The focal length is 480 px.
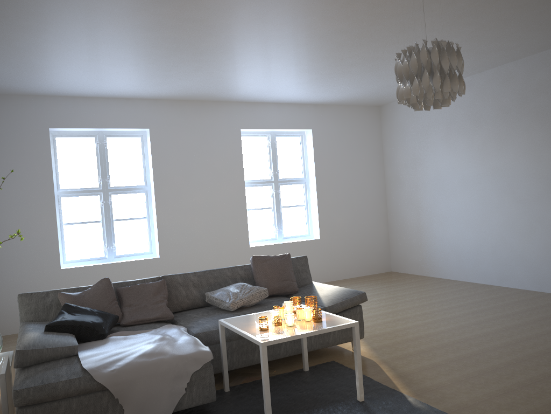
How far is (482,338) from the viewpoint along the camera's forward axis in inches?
161

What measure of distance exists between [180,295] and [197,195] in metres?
2.68

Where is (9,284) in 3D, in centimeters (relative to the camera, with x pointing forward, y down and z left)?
(556, 82, 310)

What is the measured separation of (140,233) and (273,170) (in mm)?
2211

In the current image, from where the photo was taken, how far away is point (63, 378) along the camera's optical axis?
260cm

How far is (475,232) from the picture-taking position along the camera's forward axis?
21.3 ft

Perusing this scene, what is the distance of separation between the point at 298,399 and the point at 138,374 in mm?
1051

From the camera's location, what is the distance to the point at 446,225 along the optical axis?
693 cm

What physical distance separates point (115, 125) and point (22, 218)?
5.22ft

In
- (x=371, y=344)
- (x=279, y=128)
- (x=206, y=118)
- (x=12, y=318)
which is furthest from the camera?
(x=279, y=128)

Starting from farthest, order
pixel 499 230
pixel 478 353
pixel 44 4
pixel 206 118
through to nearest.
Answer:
pixel 206 118 > pixel 499 230 > pixel 478 353 > pixel 44 4

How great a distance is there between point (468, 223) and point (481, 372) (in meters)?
3.60

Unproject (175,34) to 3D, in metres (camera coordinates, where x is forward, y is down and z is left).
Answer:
(4.09, -1.54, 0.86)

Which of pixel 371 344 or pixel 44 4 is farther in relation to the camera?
pixel 371 344

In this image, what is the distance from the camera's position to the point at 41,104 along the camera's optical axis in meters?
5.74

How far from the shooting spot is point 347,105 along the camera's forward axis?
774cm

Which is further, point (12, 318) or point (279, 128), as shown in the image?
point (279, 128)

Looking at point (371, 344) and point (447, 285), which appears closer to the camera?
point (371, 344)

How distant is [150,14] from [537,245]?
16.2 feet

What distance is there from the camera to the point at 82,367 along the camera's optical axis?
107 inches

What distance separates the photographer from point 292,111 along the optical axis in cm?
729

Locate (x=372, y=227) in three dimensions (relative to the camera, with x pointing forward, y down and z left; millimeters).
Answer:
(7922, 219, -1604)

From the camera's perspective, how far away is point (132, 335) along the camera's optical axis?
132 inches
